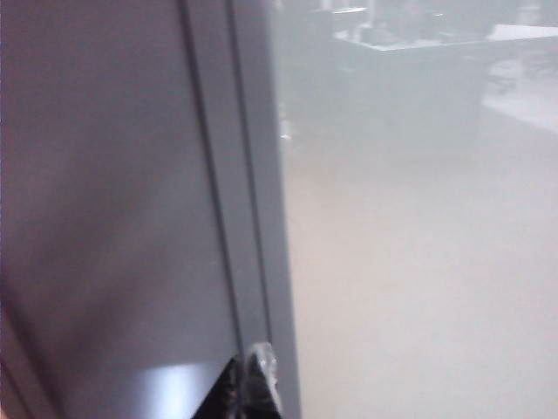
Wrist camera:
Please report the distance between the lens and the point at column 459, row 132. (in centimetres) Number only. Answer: 34.3
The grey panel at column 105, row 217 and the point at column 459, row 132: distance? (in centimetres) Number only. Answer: 31.1
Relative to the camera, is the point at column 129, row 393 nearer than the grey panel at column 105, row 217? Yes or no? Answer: no
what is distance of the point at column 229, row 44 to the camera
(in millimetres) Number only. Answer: 283
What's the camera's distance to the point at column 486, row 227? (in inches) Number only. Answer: 15.1
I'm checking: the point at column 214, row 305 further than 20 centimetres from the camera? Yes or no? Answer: yes
